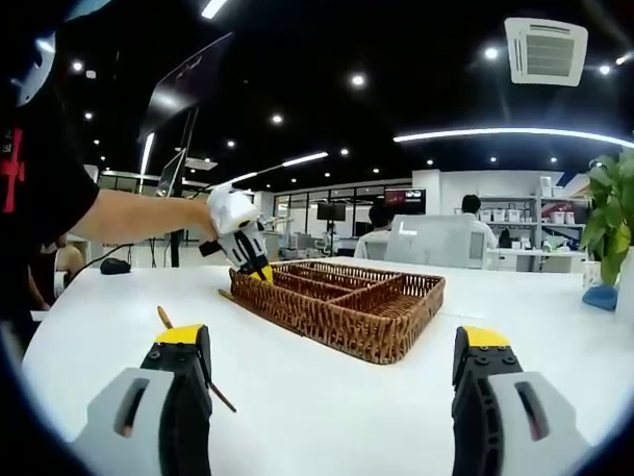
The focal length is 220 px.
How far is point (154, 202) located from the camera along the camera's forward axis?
33.7cm

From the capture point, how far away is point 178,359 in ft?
0.219

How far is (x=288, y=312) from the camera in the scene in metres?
0.283

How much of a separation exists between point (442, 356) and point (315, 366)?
14.4cm

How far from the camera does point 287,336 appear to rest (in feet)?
0.862

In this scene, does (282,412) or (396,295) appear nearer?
(282,412)

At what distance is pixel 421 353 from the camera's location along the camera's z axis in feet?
0.686

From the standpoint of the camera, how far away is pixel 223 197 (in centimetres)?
32.4

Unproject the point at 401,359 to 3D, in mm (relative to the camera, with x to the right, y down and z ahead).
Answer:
(90, 135, 201)

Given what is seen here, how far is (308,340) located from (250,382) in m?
0.110

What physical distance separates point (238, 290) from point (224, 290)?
93mm

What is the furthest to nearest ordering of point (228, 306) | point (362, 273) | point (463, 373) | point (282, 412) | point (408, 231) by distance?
point (408, 231), point (362, 273), point (228, 306), point (282, 412), point (463, 373)

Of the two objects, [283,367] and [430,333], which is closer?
[283,367]

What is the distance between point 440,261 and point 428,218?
0.242 meters

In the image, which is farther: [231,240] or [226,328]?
[231,240]

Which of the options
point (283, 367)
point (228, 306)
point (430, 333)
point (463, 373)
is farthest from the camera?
point (228, 306)

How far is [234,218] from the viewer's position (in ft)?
1.063

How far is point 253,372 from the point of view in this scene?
0.573 ft

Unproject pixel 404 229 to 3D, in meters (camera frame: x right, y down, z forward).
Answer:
(0.474, -0.044, 1.124)

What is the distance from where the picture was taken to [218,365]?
0.575 feet

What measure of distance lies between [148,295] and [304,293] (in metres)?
0.311

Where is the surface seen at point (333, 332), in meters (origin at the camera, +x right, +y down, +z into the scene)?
(0.018, 0.108, 0.232)

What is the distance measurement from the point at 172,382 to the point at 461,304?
1.600 feet
